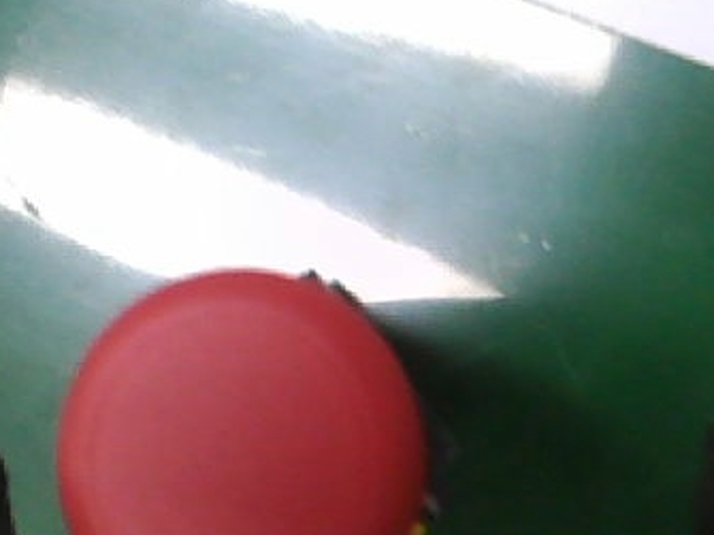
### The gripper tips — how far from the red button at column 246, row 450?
2.0cm

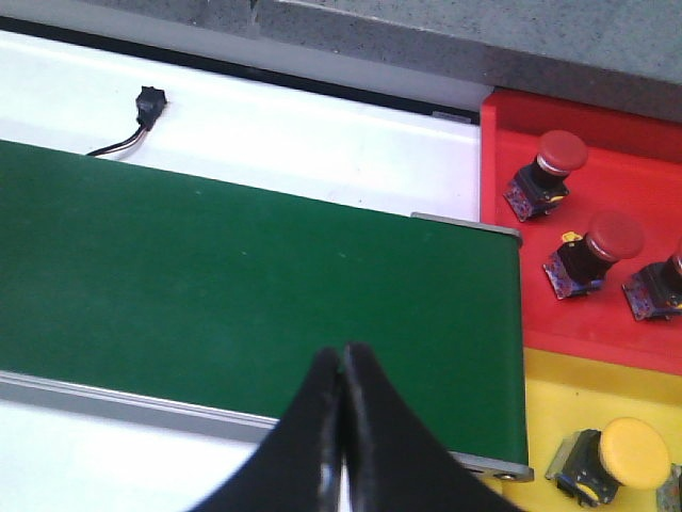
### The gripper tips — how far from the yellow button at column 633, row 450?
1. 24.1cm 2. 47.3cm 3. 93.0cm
1

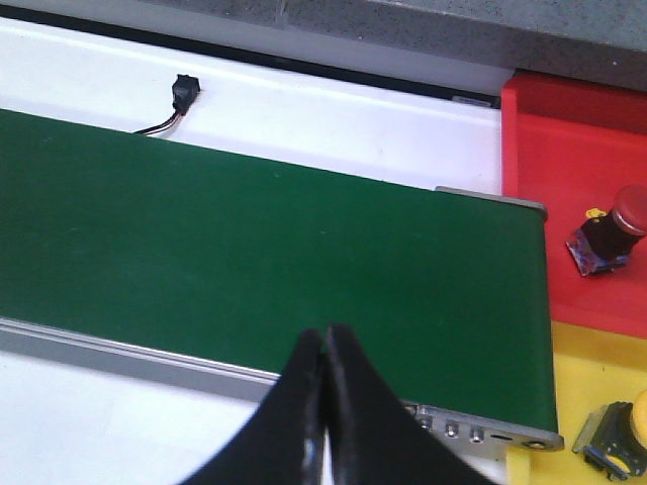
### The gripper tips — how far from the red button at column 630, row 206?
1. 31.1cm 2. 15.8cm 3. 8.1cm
1

